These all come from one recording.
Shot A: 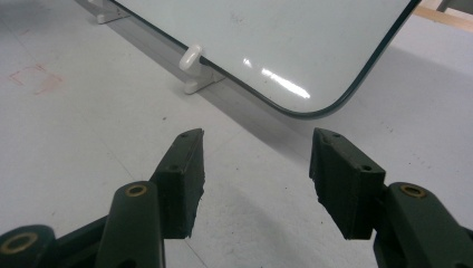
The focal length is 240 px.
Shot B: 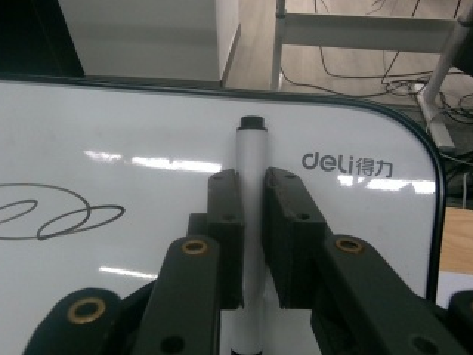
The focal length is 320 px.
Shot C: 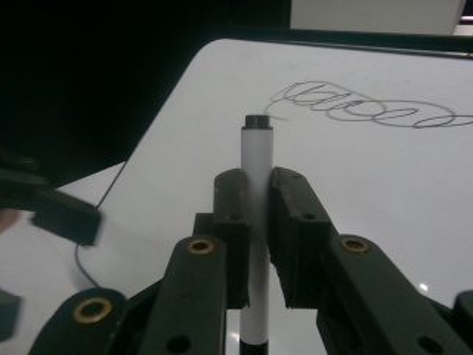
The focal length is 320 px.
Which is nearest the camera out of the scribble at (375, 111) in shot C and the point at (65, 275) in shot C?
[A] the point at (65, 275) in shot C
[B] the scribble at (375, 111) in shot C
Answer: [B] the scribble at (375, 111) in shot C
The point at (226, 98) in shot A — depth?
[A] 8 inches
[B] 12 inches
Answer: [A] 8 inches
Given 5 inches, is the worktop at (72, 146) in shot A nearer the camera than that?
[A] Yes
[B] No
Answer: [B] No
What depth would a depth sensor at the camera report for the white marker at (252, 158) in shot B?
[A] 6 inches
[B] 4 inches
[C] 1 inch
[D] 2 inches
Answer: [B] 4 inches
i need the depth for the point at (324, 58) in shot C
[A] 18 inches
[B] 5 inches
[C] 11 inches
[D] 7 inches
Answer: [C] 11 inches
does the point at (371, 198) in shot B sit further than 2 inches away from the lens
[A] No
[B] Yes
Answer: [B] Yes
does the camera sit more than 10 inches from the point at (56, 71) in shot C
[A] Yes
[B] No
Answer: [A] Yes
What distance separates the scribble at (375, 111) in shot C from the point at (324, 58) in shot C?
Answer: 3 inches
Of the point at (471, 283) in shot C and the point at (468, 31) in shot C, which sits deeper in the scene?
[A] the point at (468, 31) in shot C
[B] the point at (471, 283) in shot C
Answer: [A] the point at (468, 31) in shot C
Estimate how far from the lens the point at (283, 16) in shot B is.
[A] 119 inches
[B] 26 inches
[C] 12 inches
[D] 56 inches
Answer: [D] 56 inches
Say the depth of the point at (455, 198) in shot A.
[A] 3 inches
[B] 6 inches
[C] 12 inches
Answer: [B] 6 inches
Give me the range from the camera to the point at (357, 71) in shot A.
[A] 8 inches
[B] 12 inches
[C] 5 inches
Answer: [C] 5 inches
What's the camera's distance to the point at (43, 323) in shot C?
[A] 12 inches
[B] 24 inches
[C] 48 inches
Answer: [A] 12 inches
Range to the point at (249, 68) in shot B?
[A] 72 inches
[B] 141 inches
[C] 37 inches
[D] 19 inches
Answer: [A] 72 inches
